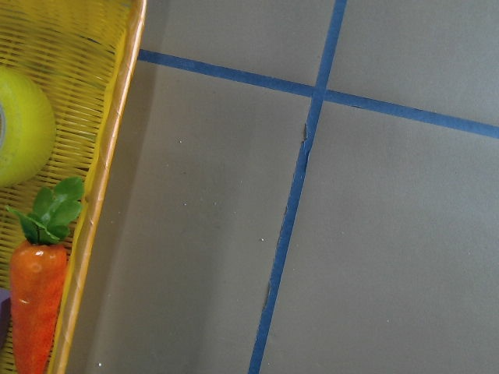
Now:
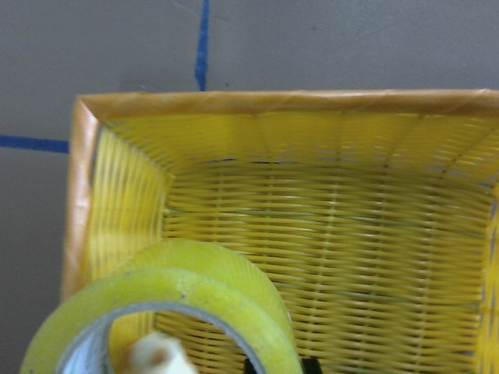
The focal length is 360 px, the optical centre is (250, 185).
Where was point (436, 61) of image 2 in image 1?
out of view
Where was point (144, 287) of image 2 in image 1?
out of view
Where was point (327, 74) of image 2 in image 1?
out of view
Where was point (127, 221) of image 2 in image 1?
out of view
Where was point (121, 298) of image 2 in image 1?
out of view
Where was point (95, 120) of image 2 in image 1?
out of view
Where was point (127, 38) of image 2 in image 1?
out of view
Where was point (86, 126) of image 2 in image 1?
out of view
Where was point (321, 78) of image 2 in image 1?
out of view
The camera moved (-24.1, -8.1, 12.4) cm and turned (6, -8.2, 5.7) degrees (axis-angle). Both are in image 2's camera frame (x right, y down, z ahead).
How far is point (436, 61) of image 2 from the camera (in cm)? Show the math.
Match in image 1: out of view, so can't triangulate
Depth by eye ≈ 24.5 cm
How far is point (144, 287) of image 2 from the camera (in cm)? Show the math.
Match in image 1: out of view, so can't triangulate
Depth by eye ≈ 11.2 cm
